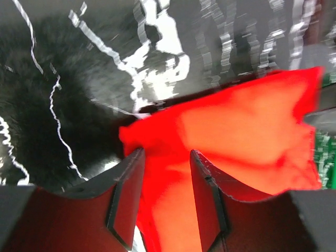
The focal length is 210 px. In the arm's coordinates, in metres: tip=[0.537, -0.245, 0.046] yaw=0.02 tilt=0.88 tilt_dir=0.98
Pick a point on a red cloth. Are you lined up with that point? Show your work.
Red cloth: pixel (246, 131)
Spot straight below the gripper: (159, 151)
Error right in the picture ~ 0.094 m
Error up in the picture ~ 0.007 m
Picture right, in the arm's axes = (cos(yaw), sin(yaw)) = (cos(0.02), sin(0.02)) = (1.000, 0.020)
Picture up, in the arm's axes = (-sin(yaw), cos(yaw)) = (-0.020, 1.000)
Move = error right * picture right + error up * picture up = 0.094 * (1.000, 0.020) + 0.007 * (-0.020, 1.000) = (0.094, 0.009) m
Goal = tip + move = (0.537, -0.245) + (0.094, 0.009) = (0.631, -0.236) m
Distance to move = sqrt(0.094**2 + 0.009**2) = 0.094 m
Lined up (within 0.02 m)? 0.094 >= 0.02, so no
